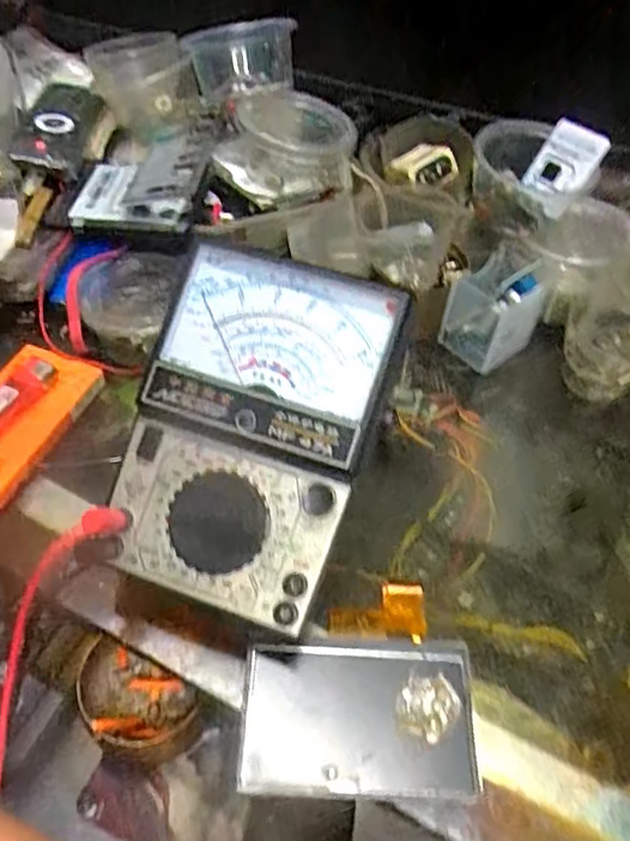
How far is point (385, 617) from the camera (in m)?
0.327
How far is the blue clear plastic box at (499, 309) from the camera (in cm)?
44.0
